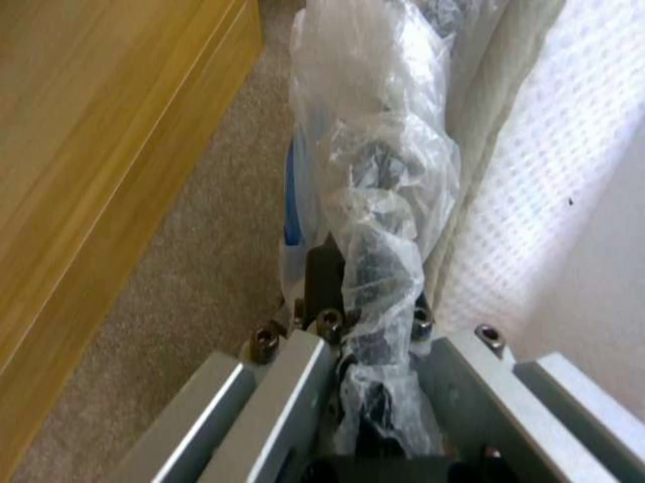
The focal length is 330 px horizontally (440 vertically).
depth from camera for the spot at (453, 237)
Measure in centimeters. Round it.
Roughly 12 centimeters from the viewpoint.
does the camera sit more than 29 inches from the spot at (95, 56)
no
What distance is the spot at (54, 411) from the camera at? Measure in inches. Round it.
13 inches from the camera.
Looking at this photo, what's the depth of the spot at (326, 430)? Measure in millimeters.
I'd say 93 millimeters.
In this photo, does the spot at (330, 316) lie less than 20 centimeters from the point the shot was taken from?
yes
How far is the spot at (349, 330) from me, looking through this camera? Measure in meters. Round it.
Approximately 0.10 meters.
